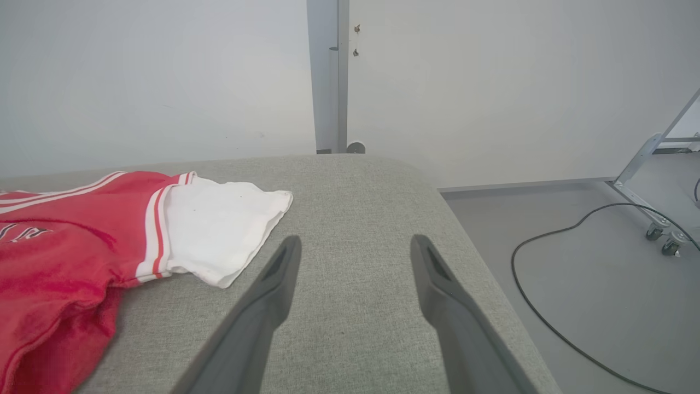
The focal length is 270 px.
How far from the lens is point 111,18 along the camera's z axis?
365 millimetres

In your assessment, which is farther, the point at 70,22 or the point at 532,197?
the point at 532,197

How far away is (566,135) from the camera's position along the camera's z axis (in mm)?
727

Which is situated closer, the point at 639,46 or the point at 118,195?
the point at 118,195

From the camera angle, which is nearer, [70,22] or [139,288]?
[139,288]

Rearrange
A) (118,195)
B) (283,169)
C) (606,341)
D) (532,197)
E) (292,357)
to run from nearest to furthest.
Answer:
(292,357) < (118,195) < (283,169) < (606,341) < (532,197)

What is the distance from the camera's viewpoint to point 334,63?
1.685ft

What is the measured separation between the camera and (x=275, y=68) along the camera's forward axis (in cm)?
45.5

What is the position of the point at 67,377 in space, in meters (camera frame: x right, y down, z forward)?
(-0.176, 0.114, 0.156)

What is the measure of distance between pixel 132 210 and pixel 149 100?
0.982ft

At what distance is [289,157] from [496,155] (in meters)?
0.60

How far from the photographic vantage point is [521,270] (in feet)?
2.27

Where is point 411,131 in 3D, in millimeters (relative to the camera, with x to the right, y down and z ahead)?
(150, -153, 644)

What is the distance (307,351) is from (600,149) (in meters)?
1.02

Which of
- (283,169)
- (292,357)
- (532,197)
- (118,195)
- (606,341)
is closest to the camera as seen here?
(292,357)

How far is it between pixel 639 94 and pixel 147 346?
1.09m

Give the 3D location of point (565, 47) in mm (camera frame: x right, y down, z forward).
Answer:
(467, -319, 560)

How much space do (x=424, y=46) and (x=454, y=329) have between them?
0.57 meters

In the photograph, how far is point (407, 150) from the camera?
26.71 inches

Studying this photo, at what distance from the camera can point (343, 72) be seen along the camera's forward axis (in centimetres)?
52.4

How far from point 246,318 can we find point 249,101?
19.12 inches

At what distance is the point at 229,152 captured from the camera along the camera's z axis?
541mm

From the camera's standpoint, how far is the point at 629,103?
0.68 metres
